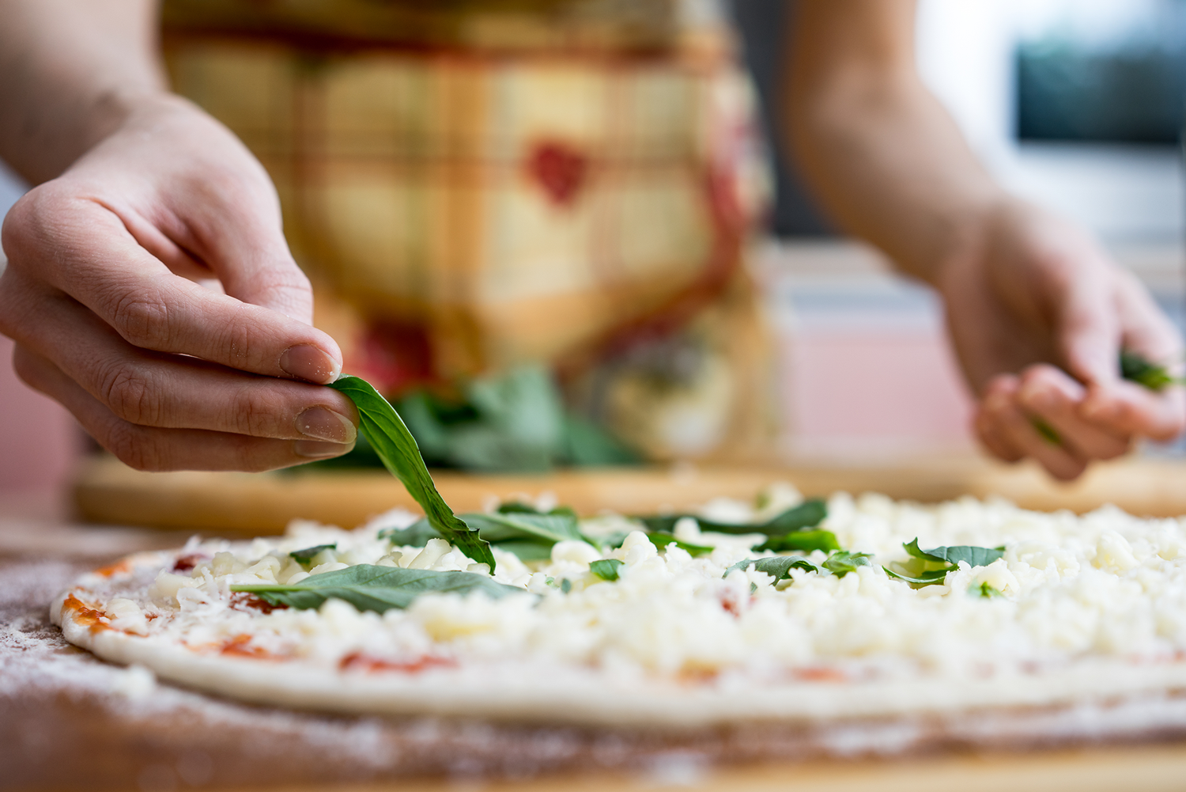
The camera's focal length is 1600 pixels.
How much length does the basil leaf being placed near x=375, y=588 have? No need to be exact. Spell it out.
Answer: seven centimetres
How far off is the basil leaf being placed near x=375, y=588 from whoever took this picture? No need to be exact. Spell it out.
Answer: thirty-eight centimetres
